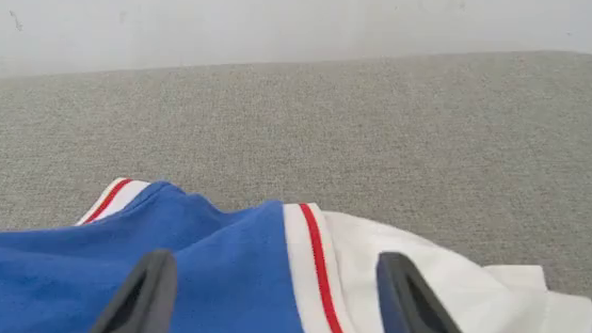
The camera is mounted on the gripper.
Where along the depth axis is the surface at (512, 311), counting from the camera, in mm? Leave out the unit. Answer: 193
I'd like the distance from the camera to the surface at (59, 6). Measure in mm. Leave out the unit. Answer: 506
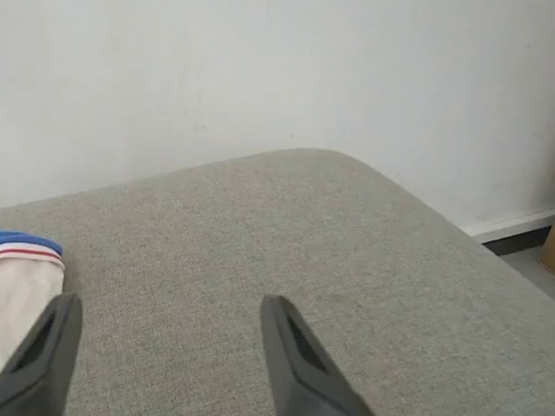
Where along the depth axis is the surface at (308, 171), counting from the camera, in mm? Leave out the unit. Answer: 477
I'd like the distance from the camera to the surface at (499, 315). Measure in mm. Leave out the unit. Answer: 317
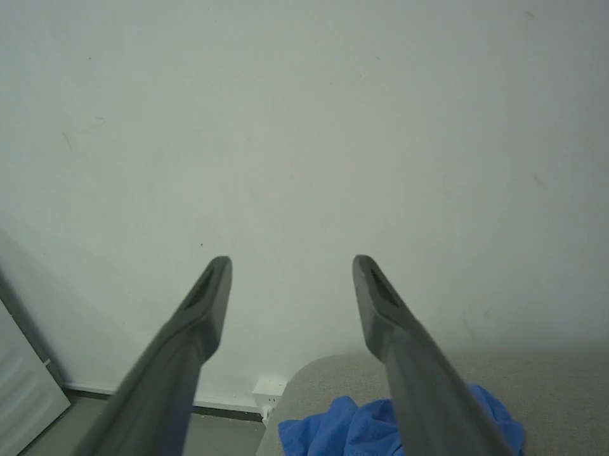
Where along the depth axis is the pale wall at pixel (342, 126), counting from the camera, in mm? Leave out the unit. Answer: 508
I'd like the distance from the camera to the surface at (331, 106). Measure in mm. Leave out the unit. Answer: 500
